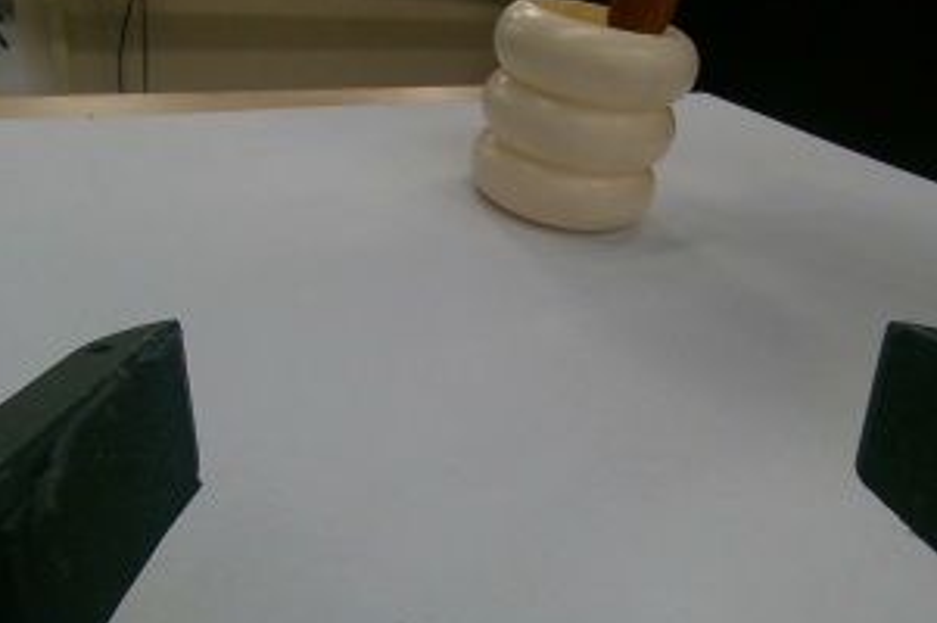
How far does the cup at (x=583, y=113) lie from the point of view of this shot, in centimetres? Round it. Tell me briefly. From where the picture was taken, the cup at (x=583, y=113) is about 32cm away.
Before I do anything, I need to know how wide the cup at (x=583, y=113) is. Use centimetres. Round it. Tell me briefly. Measured across, the cup at (x=583, y=113) comes to 10cm.
